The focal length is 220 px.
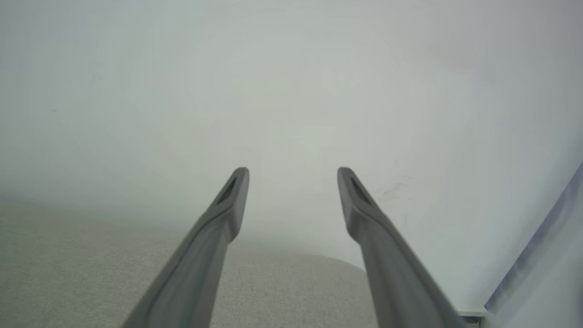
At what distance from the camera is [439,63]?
50.2 cm

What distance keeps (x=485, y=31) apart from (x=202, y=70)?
25.05 inches

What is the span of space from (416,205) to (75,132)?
885 mm

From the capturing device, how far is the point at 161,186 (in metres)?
0.56

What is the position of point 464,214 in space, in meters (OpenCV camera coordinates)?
(0.510, 0.156, 0.642)

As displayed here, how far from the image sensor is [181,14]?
44.7cm

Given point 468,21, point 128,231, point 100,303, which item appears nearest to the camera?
point 100,303

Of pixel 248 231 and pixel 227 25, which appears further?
pixel 248 231

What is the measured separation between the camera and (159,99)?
49.6 centimetres

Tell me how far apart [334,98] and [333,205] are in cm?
28.0

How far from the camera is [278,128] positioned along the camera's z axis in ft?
1.74

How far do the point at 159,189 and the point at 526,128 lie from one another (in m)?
0.97

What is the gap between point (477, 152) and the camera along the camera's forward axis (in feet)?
1.90

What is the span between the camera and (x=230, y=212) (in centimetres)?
8.6

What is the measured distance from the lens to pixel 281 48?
1.560ft

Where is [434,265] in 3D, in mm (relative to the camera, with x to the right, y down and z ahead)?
(457, 331, 696)

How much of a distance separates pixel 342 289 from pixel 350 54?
0.47 m

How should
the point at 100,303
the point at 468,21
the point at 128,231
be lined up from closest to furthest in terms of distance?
the point at 100,303 → the point at 128,231 → the point at 468,21

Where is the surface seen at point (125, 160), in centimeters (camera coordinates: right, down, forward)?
(-39.9, -0.2, 53.7)

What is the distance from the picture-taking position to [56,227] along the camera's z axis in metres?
0.36

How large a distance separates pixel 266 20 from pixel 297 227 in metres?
0.50

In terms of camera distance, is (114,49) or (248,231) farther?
(248,231)
